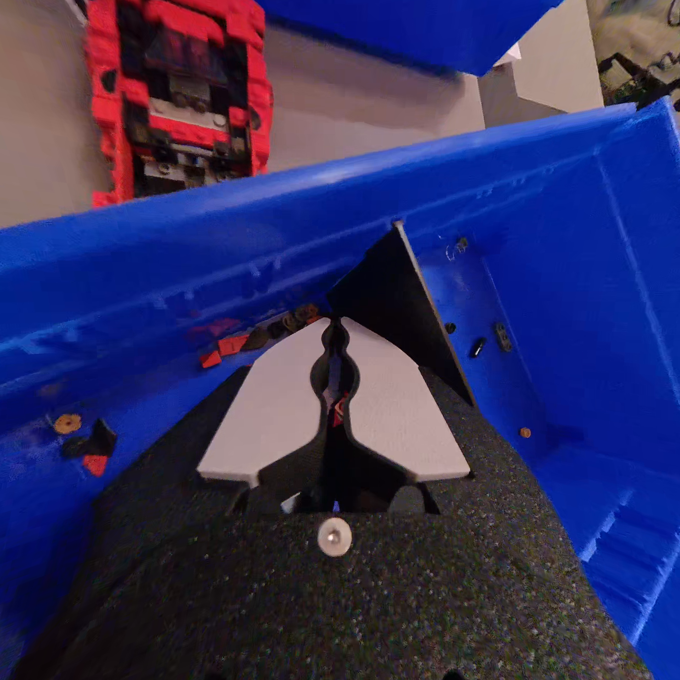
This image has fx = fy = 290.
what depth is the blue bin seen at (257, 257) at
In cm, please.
about 7.4 cm
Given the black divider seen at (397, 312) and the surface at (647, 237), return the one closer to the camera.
the black divider seen at (397, 312)
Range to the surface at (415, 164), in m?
about 0.069 m
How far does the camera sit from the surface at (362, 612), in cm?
about 4.2 cm
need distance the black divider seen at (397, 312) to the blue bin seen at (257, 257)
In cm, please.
about 5.9 cm
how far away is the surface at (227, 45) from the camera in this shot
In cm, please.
about 12.7 cm
